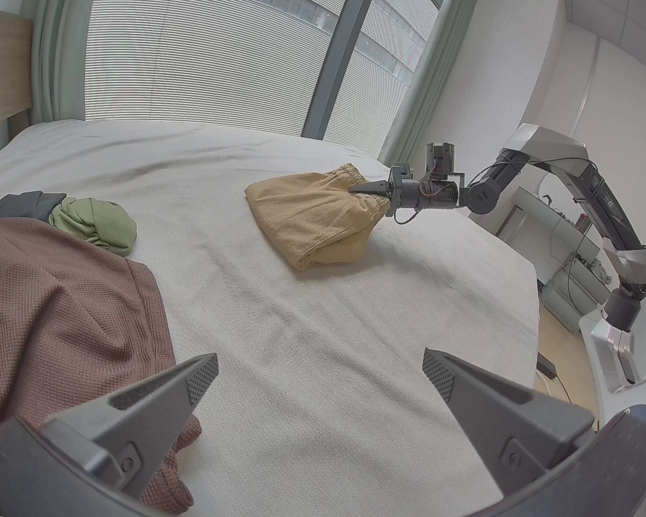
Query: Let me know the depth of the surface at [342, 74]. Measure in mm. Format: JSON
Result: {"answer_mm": 1144}
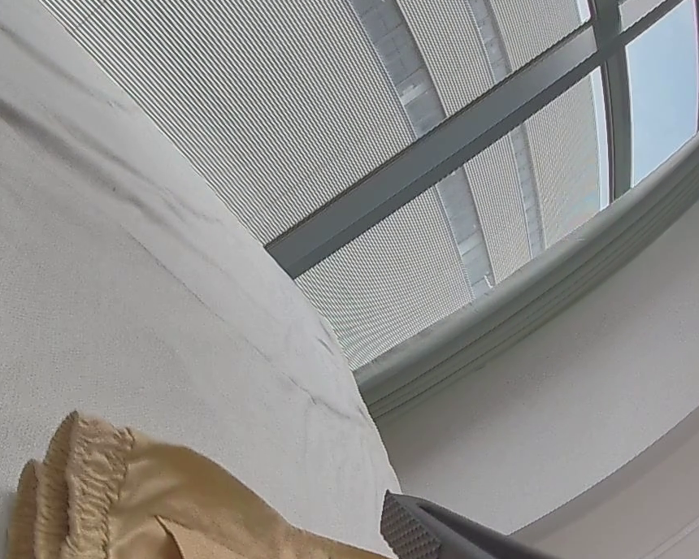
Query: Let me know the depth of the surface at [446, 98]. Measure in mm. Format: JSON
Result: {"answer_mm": 1503}
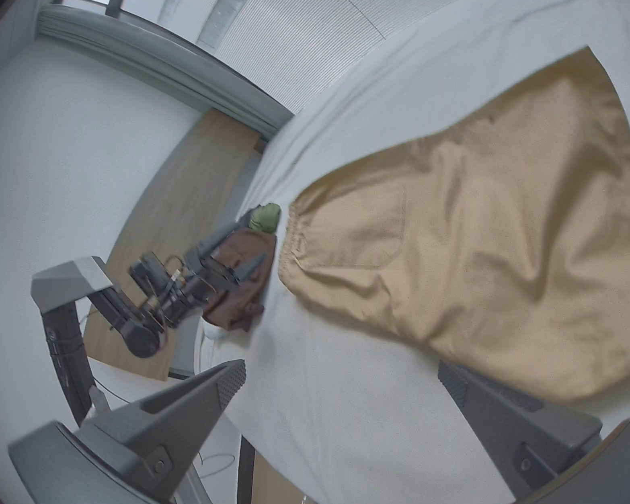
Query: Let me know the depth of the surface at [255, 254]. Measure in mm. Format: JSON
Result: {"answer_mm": 535}
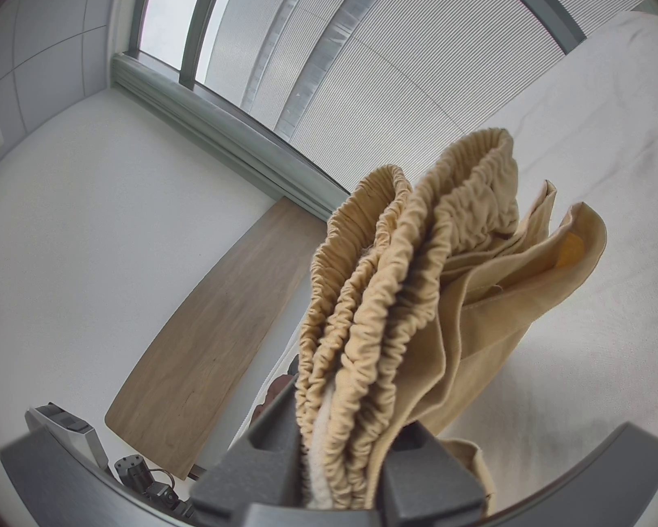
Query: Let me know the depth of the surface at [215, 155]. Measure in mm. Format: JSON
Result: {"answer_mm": 1231}
